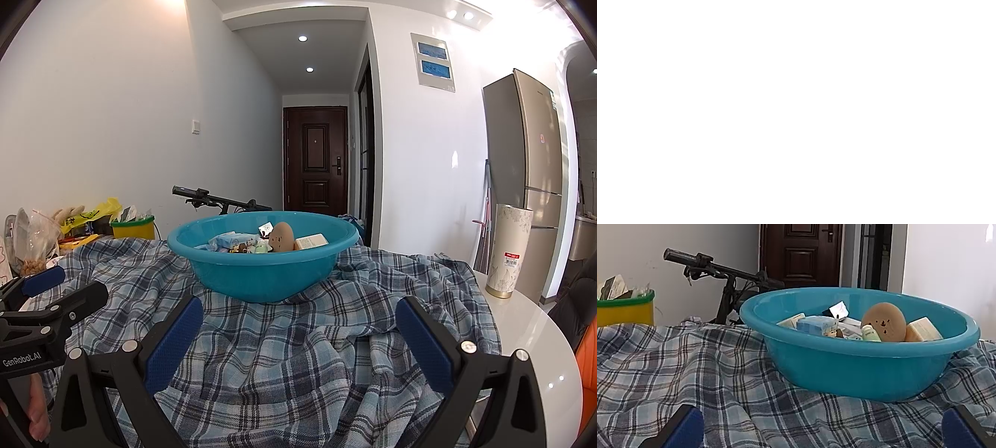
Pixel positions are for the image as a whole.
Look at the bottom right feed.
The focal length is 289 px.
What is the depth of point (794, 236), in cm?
415.1
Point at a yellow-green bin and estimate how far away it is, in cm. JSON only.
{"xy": [623, 309], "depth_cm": 44.4}
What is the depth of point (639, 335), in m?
0.452
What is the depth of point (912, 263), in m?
1.635
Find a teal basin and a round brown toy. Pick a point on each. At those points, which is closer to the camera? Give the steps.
Teal basin: pixel (862, 368), depth ≈ 29.5 cm
Round brown toy: pixel (885, 323), depth ≈ 42.8 cm
Compare the depths: 29.5 < 42.8
Answer: teal basin
